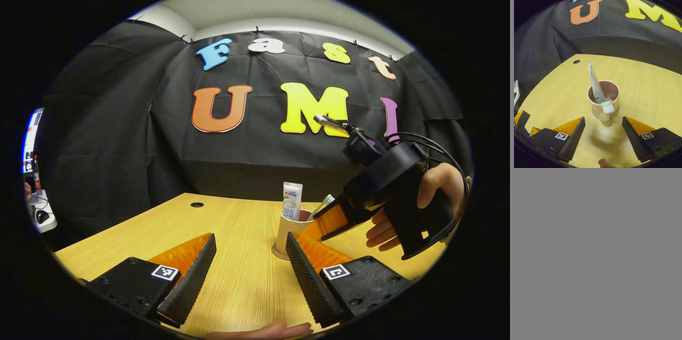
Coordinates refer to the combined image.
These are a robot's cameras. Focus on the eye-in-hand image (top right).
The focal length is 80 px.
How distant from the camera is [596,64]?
448 mm

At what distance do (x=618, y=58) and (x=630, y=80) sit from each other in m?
0.248

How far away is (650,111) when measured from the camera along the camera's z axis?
19.5 cm

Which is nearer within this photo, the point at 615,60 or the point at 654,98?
the point at 654,98

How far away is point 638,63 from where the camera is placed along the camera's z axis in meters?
0.402

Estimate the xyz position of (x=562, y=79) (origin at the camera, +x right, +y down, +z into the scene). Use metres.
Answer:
(-0.211, -0.033, 0.400)

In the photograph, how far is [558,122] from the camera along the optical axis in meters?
0.220

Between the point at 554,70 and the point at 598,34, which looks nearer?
the point at 598,34

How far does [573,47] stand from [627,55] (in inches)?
17.78

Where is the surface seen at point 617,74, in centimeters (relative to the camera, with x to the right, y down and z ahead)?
(9.3, -5.3, 35.2)

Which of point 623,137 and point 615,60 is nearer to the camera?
point 623,137

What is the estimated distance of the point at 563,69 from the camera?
483mm

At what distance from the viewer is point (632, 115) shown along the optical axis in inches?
7.96

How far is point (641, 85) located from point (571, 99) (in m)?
0.300

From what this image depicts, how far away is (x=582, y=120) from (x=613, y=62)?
412 millimetres

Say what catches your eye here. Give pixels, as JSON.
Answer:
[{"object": "cup", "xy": [615, 95]}]

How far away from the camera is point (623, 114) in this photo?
212 mm

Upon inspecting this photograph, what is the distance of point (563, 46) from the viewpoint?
0.578m
